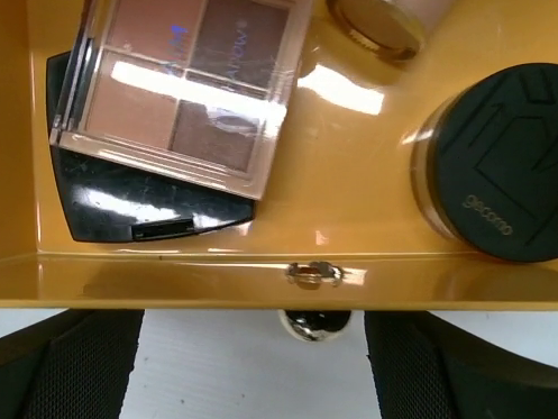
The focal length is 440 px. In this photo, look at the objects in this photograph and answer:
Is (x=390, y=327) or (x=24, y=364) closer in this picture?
(x=24, y=364)

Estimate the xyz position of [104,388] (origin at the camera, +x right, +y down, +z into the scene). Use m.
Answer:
(-0.046, 0.047, 0.111)

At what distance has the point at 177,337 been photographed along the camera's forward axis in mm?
268

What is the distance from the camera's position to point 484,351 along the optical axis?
0.280 feet

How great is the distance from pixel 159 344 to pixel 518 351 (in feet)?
0.727

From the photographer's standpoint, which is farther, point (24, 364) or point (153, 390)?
point (153, 390)

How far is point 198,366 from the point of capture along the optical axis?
26.9cm

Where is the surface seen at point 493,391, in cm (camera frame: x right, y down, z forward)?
(3.1, 2.6, 6.2)

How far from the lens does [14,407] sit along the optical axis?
0.071 meters

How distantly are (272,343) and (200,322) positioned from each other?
46 millimetres

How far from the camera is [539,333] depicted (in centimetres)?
26.5

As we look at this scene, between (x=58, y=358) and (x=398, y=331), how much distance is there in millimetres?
77

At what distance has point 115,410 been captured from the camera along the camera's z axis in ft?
0.383

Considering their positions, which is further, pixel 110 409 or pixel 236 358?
pixel 236 358

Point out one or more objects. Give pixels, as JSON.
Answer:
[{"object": "knob", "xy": [305, 326]}, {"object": "drawer", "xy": [193, 282]}]

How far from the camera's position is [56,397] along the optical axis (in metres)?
0.086

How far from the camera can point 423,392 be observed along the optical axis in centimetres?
8.8

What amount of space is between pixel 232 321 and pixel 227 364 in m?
0.028
